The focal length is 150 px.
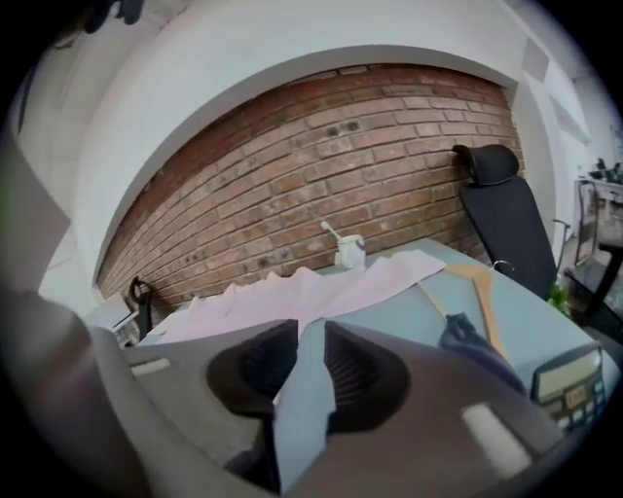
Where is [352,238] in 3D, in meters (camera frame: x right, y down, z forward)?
(0.115, -0.029, 0.419)

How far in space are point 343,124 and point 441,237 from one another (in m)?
0.542

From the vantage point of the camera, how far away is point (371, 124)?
1.261ft

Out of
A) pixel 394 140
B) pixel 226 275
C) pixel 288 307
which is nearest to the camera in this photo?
pixel 288 307

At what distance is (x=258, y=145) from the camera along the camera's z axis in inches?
17.13

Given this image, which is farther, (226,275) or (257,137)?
(226,275)

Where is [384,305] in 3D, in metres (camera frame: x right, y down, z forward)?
(0.137, 0.112, 0.259)

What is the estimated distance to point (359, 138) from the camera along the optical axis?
0.404 meters

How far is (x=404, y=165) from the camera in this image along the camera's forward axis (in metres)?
0.411

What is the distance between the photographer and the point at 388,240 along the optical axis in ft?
1.589

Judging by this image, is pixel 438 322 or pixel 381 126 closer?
pixel 438 322

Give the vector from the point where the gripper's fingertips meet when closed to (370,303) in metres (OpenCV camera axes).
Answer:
(0.123, 0.060, 0.172)

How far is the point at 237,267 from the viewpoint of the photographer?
56.8 cm

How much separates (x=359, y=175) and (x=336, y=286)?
1.167 feet

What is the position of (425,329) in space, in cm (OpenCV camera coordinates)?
(17.1, 12.3, 17.4)

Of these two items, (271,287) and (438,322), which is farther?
(271,287)

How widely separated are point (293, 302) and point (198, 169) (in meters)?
0.638

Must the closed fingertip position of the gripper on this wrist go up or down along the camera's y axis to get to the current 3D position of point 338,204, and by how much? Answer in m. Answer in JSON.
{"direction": "up", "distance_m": 0.198}

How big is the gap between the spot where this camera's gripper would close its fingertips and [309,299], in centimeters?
26.4

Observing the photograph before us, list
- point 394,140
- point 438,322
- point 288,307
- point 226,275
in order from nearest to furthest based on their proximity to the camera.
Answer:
point 438,322
point 288,307
point 394,140
point 226,275

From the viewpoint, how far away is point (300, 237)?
511mm

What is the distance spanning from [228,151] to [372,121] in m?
0.524

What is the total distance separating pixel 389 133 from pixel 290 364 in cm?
62.1

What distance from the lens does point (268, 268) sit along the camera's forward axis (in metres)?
0.555

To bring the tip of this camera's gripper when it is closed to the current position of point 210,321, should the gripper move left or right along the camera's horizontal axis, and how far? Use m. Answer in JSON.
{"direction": "left", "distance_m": 0.316}

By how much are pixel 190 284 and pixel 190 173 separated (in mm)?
544

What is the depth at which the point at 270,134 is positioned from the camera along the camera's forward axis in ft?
1.384
